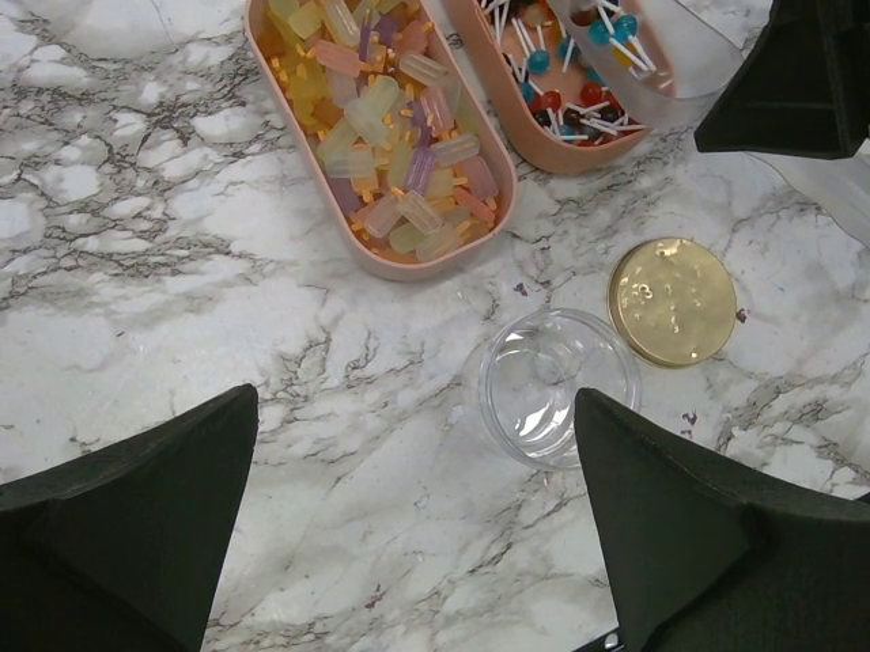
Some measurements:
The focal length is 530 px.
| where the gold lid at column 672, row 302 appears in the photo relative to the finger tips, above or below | Above |
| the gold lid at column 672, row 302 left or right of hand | Right |
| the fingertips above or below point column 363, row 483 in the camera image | Above |
